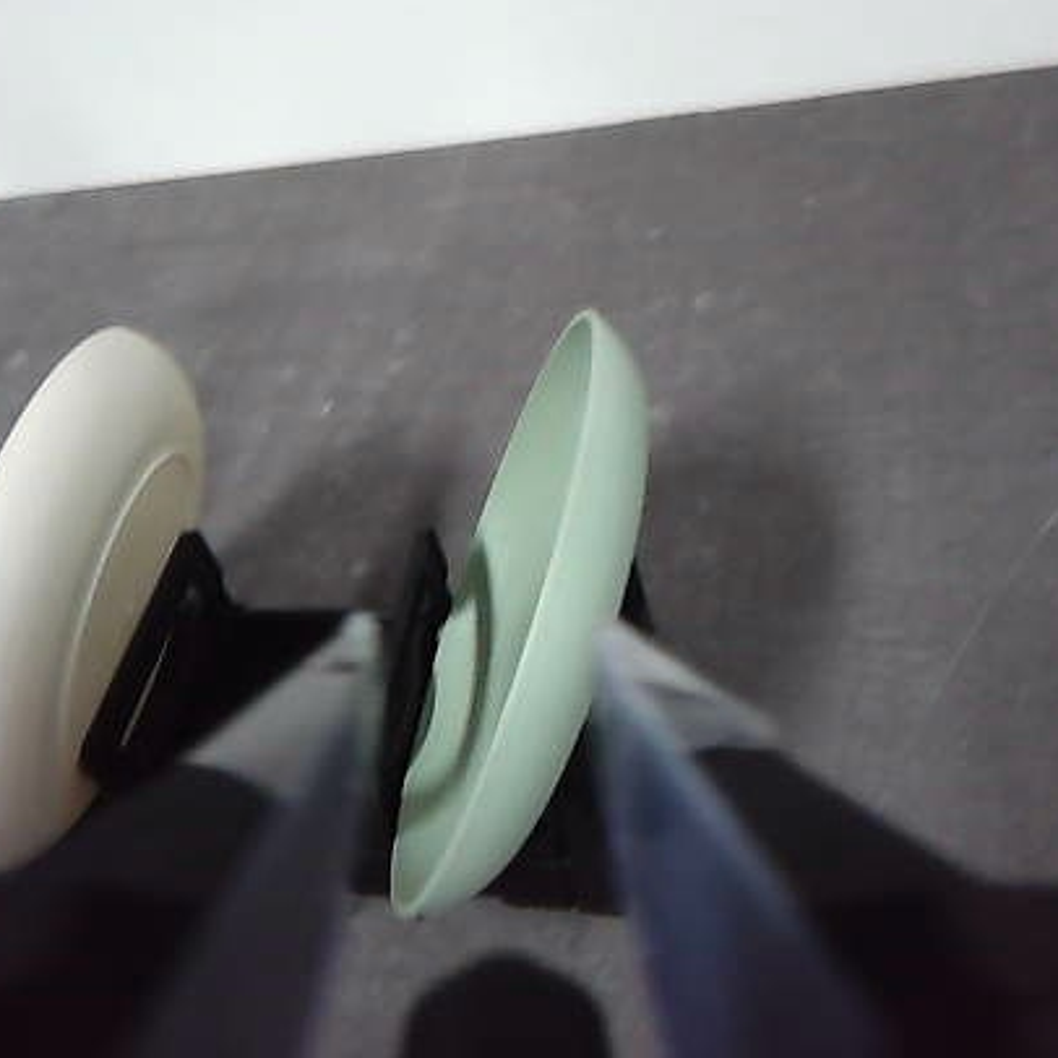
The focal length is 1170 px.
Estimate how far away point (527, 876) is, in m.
0.40
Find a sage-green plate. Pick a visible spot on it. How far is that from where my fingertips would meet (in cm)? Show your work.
Where the fingertips would meet: at (485, 655), depth ≈ 13.4 cm
Sage-green plate: at (590, 465), depth ≈ 30.1 cm
Forward = object depth - fingertip depth = 30.1 - 13.4 = 16.7 cm
Right of the fingertips ≈ 2.7 cm
Down from the fingertips ≈ -1.7 cm
Distance = √(forward² + right² + down²) = √(16.7² + 2.7² + (-1.7)²) = 17.0 cm
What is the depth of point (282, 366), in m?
0.67
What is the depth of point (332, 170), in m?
0.82
